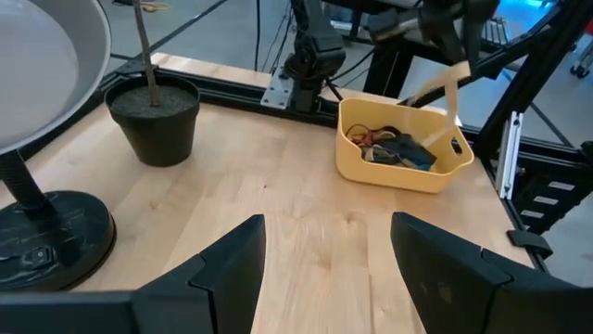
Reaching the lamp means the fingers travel 0.273 metres left, 0.109 metres down and 0.185 metres forward.
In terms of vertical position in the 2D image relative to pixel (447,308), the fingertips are further up.
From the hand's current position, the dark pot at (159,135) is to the left.
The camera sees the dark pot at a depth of 0.398 metres.
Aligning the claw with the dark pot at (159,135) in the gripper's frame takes 0.197 metres left and 0.038 metres down.
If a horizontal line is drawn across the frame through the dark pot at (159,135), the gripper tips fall below it.
